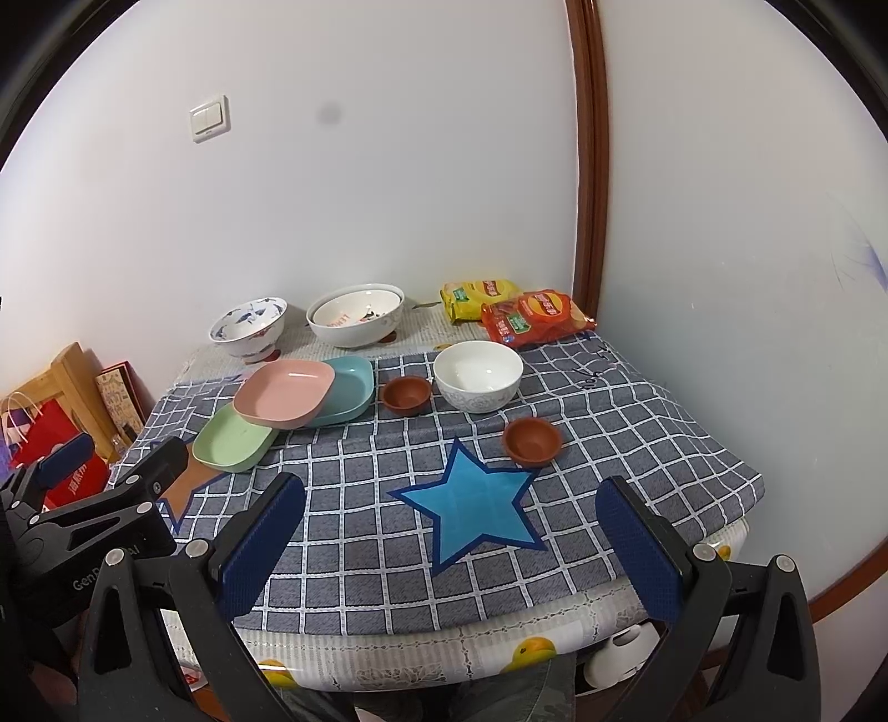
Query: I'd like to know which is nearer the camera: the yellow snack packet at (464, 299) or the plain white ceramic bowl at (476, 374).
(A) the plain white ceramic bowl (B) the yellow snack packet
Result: (A)
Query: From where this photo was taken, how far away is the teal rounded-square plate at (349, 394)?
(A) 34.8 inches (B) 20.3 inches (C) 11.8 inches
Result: (B)
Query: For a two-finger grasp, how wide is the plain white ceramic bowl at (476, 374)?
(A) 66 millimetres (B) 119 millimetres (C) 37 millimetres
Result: (B)
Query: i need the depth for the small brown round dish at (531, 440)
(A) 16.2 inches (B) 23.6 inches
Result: (A)
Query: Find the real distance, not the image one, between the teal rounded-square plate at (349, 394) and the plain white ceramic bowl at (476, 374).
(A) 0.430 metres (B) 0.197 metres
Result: (B)
